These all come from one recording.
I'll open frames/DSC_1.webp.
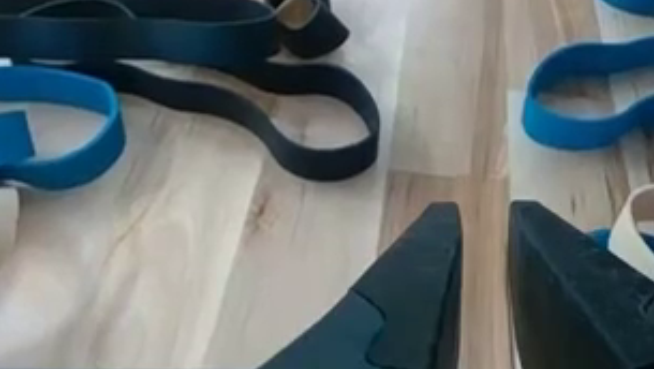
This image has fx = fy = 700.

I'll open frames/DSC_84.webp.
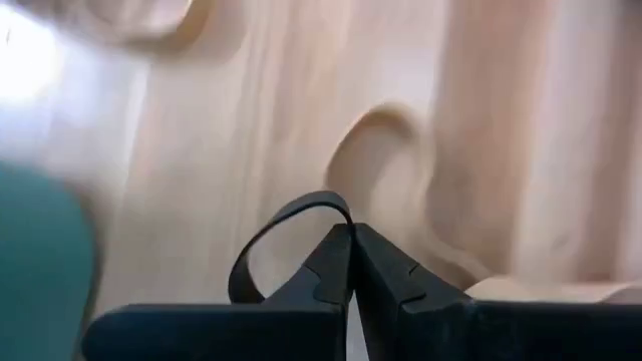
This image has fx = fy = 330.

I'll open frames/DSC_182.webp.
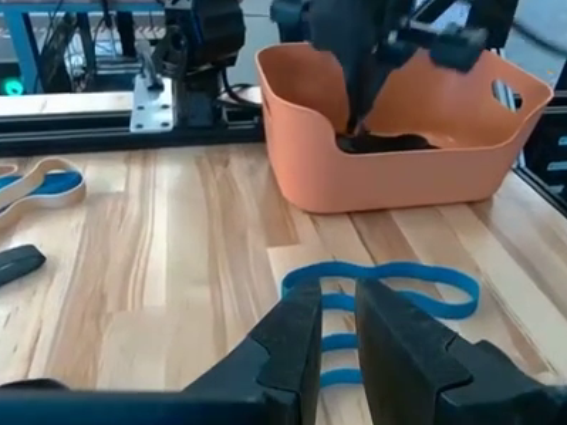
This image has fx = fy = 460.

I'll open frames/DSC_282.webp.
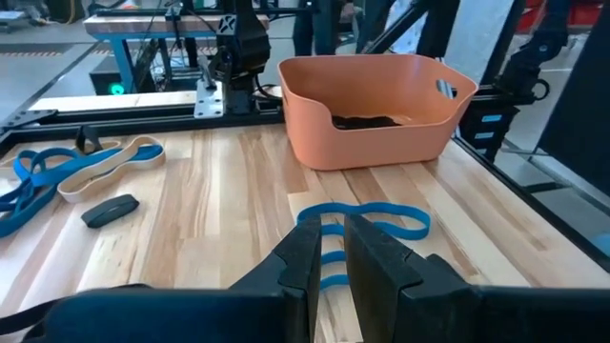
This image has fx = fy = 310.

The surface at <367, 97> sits 572 millimeters from the camera.
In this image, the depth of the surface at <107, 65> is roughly 2003 millimeters.
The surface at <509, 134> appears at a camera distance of 2231 millimeters.
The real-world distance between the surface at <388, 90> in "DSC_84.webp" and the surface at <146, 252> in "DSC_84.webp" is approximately 133 millimeters.
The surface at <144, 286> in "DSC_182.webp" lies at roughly 375 millimeters from the camera.
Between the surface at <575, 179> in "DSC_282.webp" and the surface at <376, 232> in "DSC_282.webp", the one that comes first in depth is the surface at <376, 232> in "DSC_282.webp".
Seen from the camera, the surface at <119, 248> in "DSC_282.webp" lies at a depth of 335 millimeters.
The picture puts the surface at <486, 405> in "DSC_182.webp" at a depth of 47 millimeters.
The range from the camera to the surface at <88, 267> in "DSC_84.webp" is 142 millimeters.
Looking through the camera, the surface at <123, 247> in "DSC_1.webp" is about 229 millimeters away.
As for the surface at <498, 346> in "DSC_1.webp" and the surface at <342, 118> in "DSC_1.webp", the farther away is the surface at <342, 118> in "DSC_1.webp".
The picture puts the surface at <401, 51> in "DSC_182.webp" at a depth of 367 millimeters.
